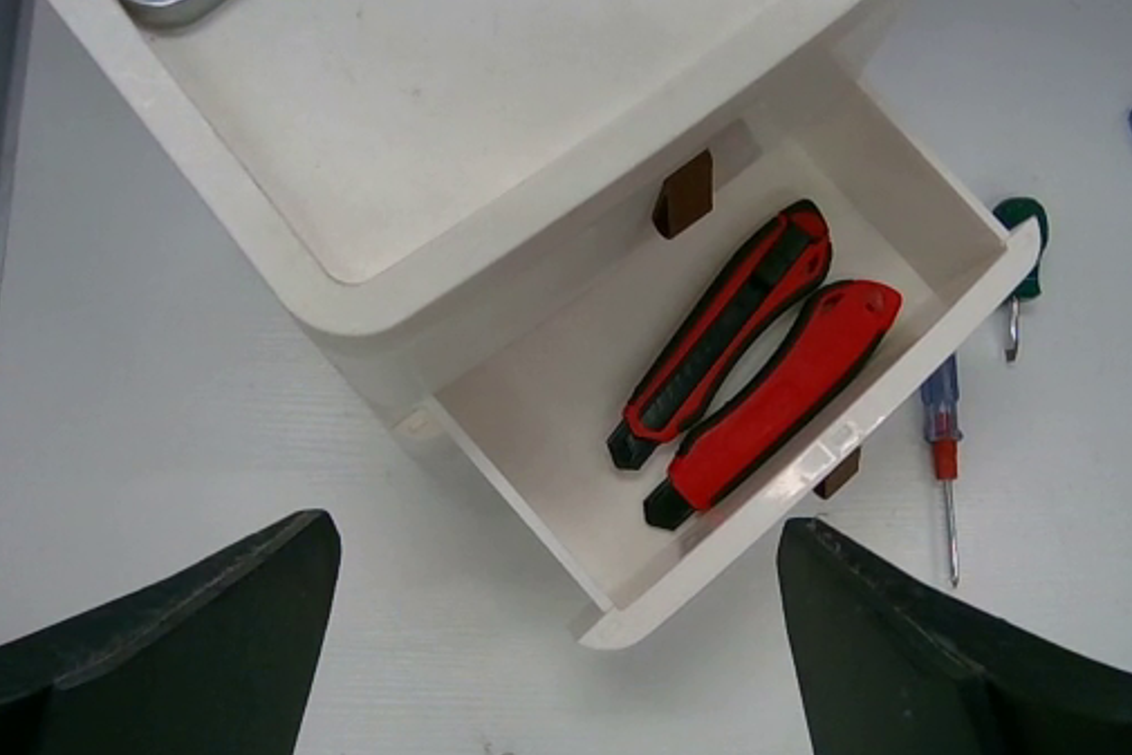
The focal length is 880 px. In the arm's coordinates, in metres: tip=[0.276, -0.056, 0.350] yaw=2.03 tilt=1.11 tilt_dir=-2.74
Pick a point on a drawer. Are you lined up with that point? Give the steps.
Drawer: at (536, 408)
Going straight down, the gripper lands at: (518, 599)
Error right in the image ≈ 0.006 m
Error up in the image ≈ 0.084 m
Image right, in the arm's axes = (cos(yaw), sin(yaw)) = (cos(2.03), sin(2.03)) = (-0.443, 0.896)
Image up, in the arm's axes = (-sin(yaw), cos(yaw)) = (-0.896, -0.443)
Move = error right * image right + error up * image up = 0.006 * (-0.443, 0.896) + 0.084 * (-0.896, -0.443) = (-0.078, -0.032) m
Goal = tip + move = (0.276, -0.056) + (-0.078, -0.032) = (0.198, -0.088) m
Length of the move = sqrt((-0.078)^2 + (-0.032)^2) = 0.084 m
Lined up (within 0.02 m)? 0.084 >= 0.02, so no
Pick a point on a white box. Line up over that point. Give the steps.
White box: at (431, 126)
Going straight down, the gripper lands at: (518, 599)
Error right in the image ≈ -0.034 m
Error up in the image ≈ 0.134 m
Image right, in the arm's axes = (cos(yaw), sin(yaw)) = (cos(2.03), sin(2.03)) = (-0.443, 0.896)
Image up, in the arm's axes = (-sin(yaw), cos(yaw)) = (-0.896, -0.443)
Move = error right * image right + error up * image up = -0.034 * (-0.443, 0.896) + 0.134 * (-0.896, -0.443) = (-0.105, -0.090) m
Goal = tip + move = (0.276, -0.056) + (-0.105, -0.090) = (0.171, -0.146) m
Length of the move = sqrt((-0.105)^2 + (-0.090)^2) = 0.138 m
Lined up before the move (within 0.02 m)? 0.138 >= 0.02, so no
